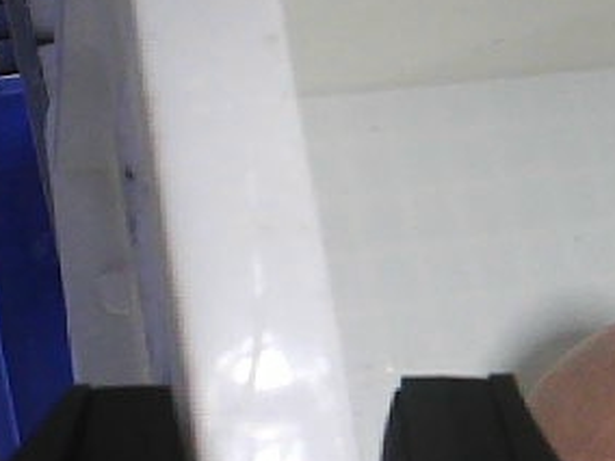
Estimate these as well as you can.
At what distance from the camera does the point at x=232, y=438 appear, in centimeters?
8.6 centimeters
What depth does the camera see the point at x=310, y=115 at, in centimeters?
33.7 centimeters
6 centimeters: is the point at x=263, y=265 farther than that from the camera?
yes
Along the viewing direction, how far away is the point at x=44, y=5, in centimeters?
41.7 centimeters
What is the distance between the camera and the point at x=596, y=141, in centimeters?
36.2 centimeters
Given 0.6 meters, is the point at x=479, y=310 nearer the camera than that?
yes
